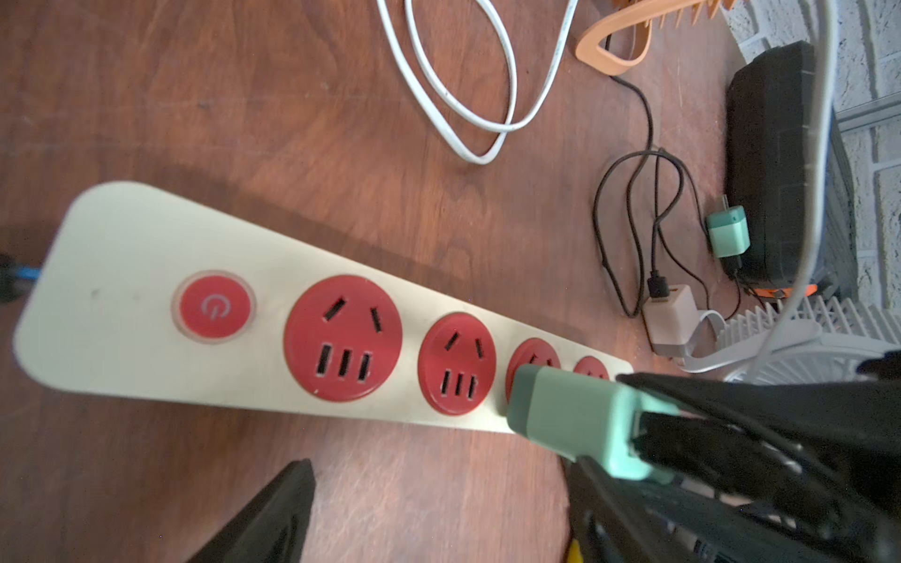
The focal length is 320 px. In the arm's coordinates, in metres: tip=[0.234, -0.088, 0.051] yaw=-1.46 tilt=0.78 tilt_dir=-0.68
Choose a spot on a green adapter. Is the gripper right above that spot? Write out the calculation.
Green adapter: at (577, 413)
Where the gripper would land: (384, 425)
Offset right in the image ≈ 0.053 m
Offset up in the image ≈ 0.008 m
Image right, in the arm's axes = (cos(yaw), sin(yaw)) = (cos(-1.46), sin(-1.46)) = (0.111, -0.994)
Image up, in the arm's axes = (-sin(yaw), cos(yaw)) = (0.994, 0.111)
Move = offset right * image right + offset up * image up = 0.053 * (0.111, -0.994) + 0.008 * (0.994, 0.111) = (0.014, -0.052) m
Target = tip + move = (0.234, -0.088) + (0.014, -0.052) = (0.248, -0.140) m
Distance to move = sqrt(0.014^2 + (-0.052)^2) = 0.054 m
Lined up (within 0.02 m)? 0.054 >= 0.02, so no
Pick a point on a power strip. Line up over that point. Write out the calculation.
Power strip: at (167, 309)
Where the gripper would land: (384, 425)
Offset right in the image ≈ -0.067 m
Offset up in the image ≈ 0.045 m
Image right, in the arm's axes = (cos(yaw), sin(yaw)) = (cos(-1.46), sin(-1.46)) = (0.111, -0.994)
Image up, in the arm's axes = (-sin(yaw), cos(yaw)) = (0.994, 0.111)
Move = offset right * image right + offset up * image up = -0.067 * (0.111, -0.994) + 0.045 * (0.994, 0.111) = (0.037, 0.072) m
Target = tip + move = (0.234, -0.088) + (0.037, 0.072) = (0.271, -0.016) m
Distance to move = sqrt(0.037^2 + 0.072^2) = 0.081 m
Lined up already (within 0.02 m)? 0.081 >= 0.02, so no
